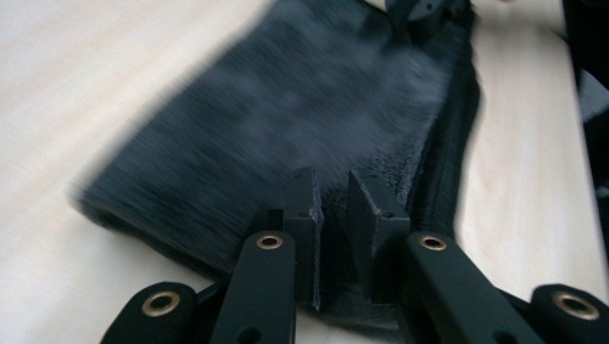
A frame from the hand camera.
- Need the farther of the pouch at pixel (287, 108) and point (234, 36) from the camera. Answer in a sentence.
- Comparing point (234, 36) and the pouch at pixel (287, 108), the more distant object is point (234, 36).
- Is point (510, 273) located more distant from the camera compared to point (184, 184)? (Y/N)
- Y
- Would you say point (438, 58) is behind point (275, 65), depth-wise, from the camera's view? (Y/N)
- Y
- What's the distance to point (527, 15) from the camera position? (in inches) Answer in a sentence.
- Judging by eye, point (527, 15) is 12.3 inches from the camera.
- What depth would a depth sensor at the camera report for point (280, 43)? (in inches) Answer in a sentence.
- The distance between the lens and point (280, 43) is 8.0 inches.
